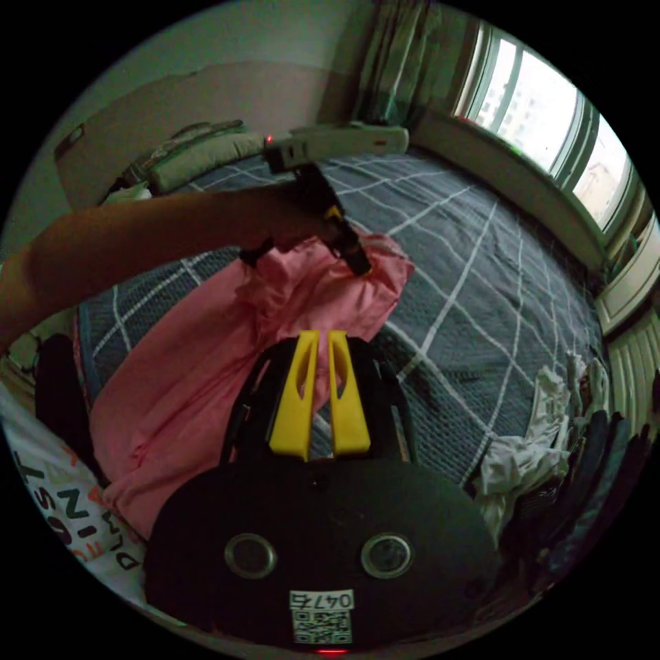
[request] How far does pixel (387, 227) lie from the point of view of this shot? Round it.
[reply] 40 cm or so.
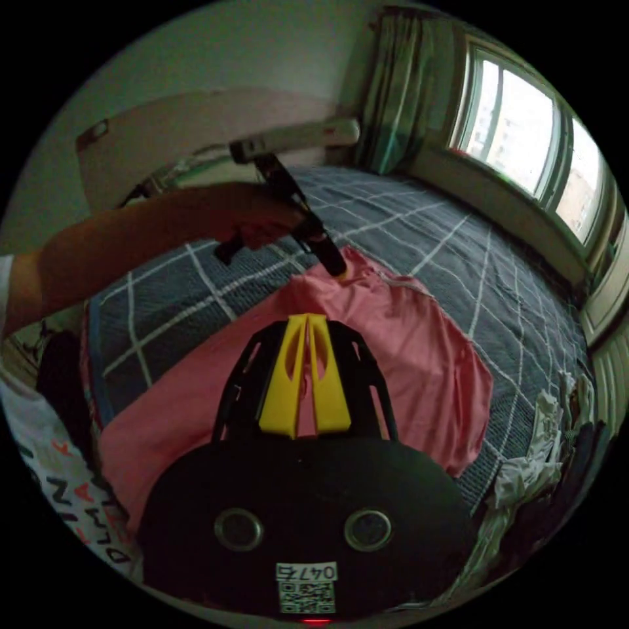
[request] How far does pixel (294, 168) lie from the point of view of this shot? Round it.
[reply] 101 cm or so.
